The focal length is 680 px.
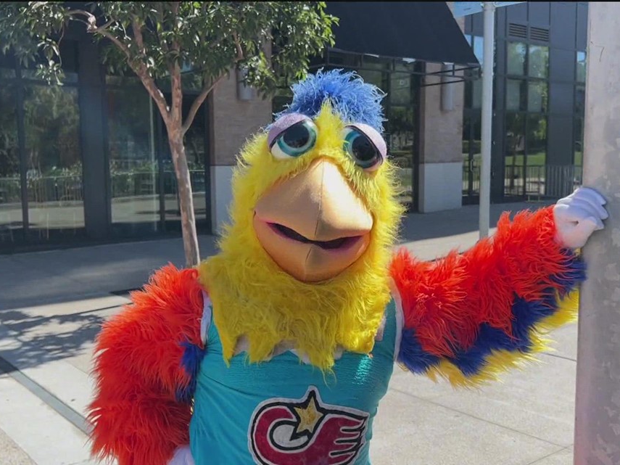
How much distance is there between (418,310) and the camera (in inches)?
82.0

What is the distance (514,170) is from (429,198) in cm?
461

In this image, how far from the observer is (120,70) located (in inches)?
327

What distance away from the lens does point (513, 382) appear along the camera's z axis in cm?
490

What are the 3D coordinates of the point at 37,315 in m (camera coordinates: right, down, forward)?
(-2.89, 0.88, 7.15)

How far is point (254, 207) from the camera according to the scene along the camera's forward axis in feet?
6.30

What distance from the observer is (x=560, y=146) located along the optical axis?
21640 mm

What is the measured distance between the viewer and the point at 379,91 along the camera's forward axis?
7.69 feet

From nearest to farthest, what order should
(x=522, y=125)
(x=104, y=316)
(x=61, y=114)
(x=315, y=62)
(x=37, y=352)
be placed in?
1. (x=37, y=352)
2. (x=104, y=316)
3. (x=61, y=114)
4. (x=315, y=62)
5. (x=522, y=125)

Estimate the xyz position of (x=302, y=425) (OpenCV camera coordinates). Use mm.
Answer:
(-20, 532, 1870)

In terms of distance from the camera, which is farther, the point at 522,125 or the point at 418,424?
the point at 522,125

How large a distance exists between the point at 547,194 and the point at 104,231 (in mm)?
14229

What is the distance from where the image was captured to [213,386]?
6.45 feet

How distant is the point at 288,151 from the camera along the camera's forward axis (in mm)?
1874

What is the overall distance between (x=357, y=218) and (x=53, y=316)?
6090mm

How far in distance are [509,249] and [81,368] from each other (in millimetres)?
4298

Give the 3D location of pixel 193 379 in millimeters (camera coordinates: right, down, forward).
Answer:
(-355, 445, 2056)

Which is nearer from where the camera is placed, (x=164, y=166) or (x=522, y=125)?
(x=164, y=166)

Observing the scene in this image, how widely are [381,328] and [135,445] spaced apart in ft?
2.68

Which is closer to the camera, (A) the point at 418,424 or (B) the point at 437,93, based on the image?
(A) the point at 418,424

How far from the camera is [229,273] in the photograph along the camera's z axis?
1963 mm

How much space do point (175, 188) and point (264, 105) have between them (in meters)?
2.43

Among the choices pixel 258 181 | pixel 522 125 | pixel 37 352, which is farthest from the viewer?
pixel 522 125
